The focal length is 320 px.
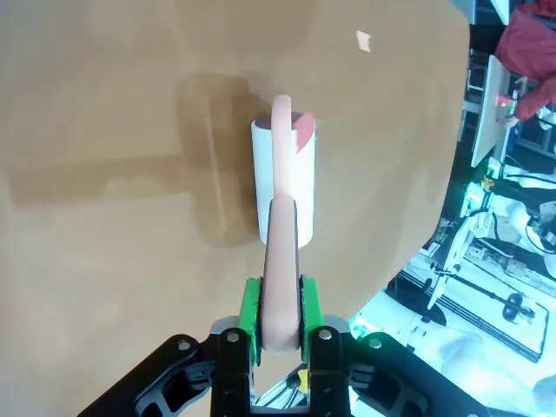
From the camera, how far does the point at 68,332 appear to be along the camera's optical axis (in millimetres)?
173

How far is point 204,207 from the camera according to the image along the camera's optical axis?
227mm

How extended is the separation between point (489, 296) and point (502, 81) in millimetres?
2810

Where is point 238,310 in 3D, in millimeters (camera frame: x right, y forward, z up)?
(-38, 299, -96)

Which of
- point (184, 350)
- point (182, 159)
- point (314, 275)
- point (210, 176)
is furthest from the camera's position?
point (314, 275)

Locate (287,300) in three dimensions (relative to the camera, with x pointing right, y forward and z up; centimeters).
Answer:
(0.4, 12.5, -3.5)

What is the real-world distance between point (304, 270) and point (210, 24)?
27.6 cm

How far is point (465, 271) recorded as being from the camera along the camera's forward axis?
11.886 feet

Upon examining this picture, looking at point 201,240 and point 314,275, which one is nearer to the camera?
point 201,240

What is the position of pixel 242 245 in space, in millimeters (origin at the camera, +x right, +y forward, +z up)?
(-30, 271, -28)

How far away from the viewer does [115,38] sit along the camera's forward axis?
138 mm

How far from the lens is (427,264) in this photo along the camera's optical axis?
1827 mm

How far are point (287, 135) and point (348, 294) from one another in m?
0.381

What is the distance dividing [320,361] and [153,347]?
19.5 centimetres

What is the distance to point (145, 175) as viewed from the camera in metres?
0.185

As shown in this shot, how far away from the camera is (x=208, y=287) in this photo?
258mm

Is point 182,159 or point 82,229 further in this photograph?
point 182,159

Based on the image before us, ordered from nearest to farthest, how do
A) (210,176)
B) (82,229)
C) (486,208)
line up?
(82,229)
(210,176)
(486,208)

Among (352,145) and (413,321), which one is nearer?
(352,145)

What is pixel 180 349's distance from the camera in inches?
3.84

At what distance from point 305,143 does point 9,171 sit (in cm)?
18.0

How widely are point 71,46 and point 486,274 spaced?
4547mm

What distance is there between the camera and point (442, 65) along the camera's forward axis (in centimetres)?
48.2
